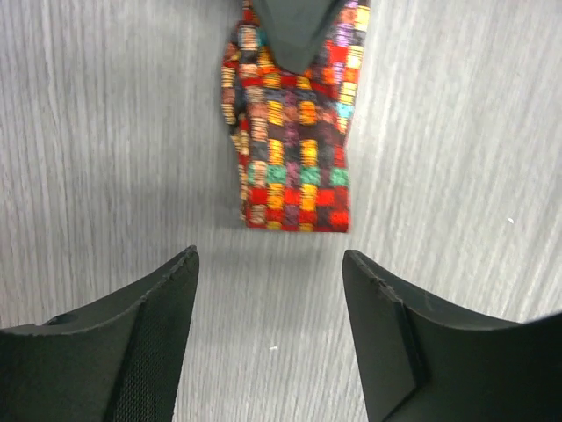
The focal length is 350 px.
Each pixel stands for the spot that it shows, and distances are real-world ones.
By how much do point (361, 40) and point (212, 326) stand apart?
150mm

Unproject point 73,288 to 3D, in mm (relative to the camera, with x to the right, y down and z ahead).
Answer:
(-99, 36, 163)

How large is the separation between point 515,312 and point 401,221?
0.097m

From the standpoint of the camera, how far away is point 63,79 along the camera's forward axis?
0.450 feet

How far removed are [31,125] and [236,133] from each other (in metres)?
0.086

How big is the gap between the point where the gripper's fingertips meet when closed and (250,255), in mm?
23

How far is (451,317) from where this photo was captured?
75mm

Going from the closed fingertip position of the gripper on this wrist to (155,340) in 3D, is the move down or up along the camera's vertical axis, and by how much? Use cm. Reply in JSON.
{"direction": "down", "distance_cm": 1.7}

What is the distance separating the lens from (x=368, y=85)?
0.501ft

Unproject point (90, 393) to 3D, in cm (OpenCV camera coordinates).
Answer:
(-3.5, 3.3, 6.2)

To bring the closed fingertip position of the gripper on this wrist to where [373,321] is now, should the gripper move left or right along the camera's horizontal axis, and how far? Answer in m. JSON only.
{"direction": "right", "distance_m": 0.032}

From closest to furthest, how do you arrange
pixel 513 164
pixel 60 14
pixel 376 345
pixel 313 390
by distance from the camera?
pixel 376 345
pixel 60 14
pixel 513 164
pixel 313 390

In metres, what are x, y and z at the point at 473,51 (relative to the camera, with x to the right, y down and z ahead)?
(0.087, -0.073, 0.154)

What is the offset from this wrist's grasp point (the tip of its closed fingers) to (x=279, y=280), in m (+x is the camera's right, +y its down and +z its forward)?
(0.002, 0.016, 0.025)

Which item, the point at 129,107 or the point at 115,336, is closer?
the point at 115,336

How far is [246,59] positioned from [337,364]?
0.164 meters

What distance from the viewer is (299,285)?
0.579ft

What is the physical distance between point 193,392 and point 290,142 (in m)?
0.147

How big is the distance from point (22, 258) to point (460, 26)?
222mm

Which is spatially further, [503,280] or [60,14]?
[503,280]

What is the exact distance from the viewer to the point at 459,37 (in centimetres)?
15.2

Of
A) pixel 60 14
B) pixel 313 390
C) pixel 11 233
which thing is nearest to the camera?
pixel 60 14

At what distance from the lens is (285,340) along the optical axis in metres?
0.185

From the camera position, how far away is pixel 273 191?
12.6 cm

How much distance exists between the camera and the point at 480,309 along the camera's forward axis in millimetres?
196

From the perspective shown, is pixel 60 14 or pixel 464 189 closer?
pixel 60 14

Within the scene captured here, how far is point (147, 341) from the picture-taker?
8.8cm
